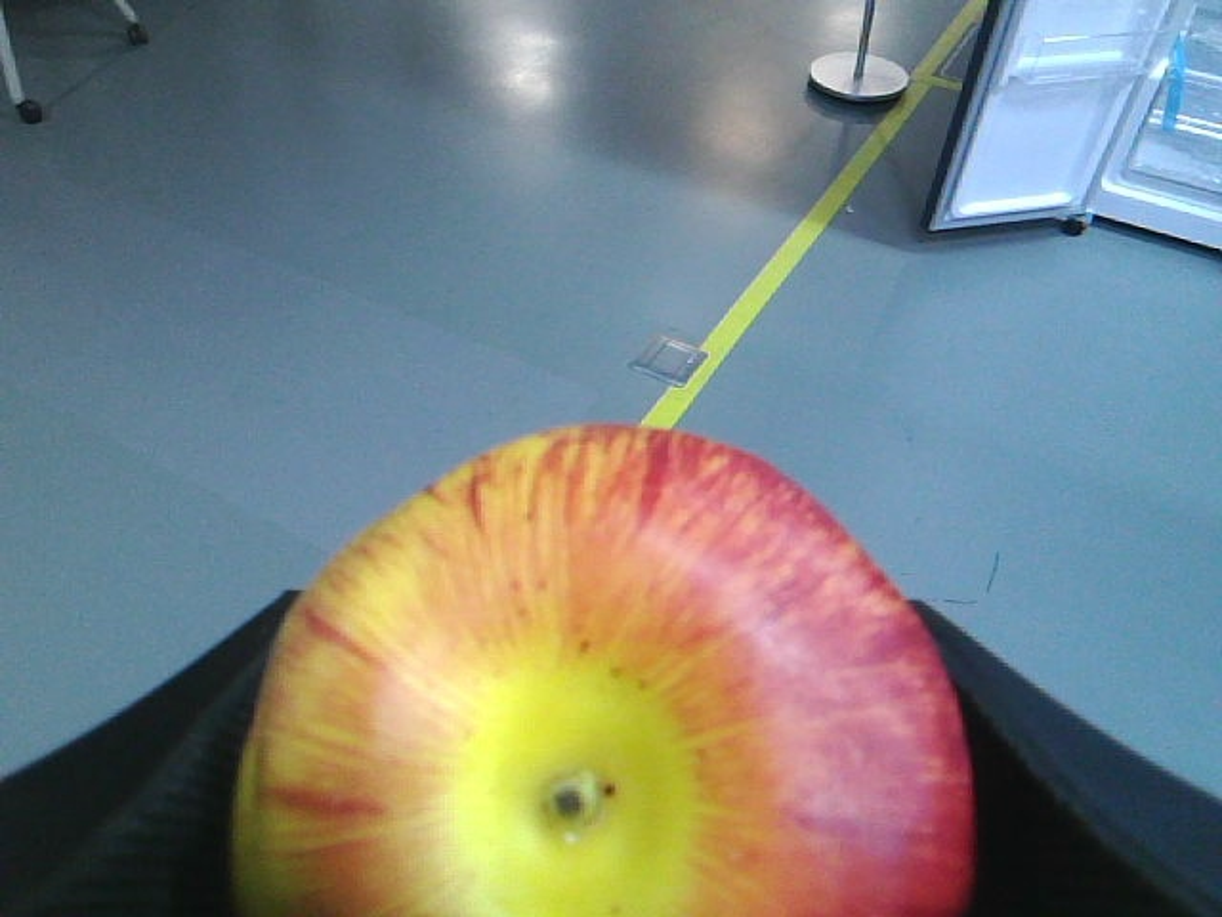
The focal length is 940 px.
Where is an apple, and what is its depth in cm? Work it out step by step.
Pixel: (608, 679)
Endpoints: (268, 670), (942, 670)
Span in the image = 942 - 268 = 674 px
True span ≈ 6.5 cm
Distance = focal length × true span / span in the image = 940 × 6.5 / 674 = 9.1 cm
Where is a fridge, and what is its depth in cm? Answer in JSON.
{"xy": [1089, 115], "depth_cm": 196.5}
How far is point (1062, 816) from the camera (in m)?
0.078
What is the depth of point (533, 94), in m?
2.641
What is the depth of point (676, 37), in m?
2.939
